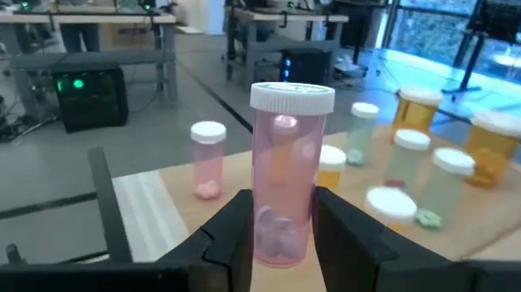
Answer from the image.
Suppose the camera sits at the origin with axes x right, y up, z forward. Where, in centimeters, is the pink bottle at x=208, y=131? -3.5, 1.4, 24.3
